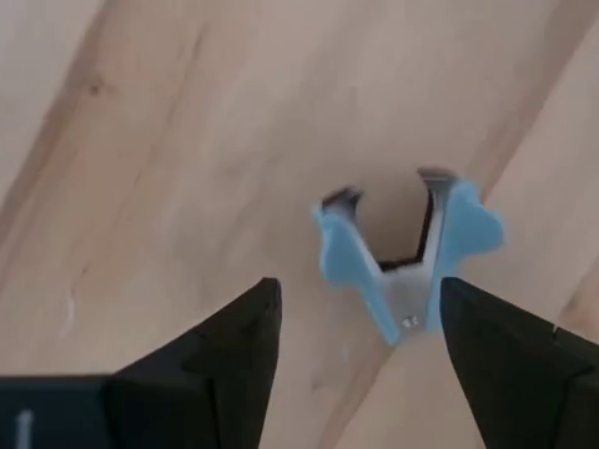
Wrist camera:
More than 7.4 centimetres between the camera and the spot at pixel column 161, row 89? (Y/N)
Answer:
Y
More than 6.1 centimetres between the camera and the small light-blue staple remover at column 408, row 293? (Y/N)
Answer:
Y
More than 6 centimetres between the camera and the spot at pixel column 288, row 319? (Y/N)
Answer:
Y
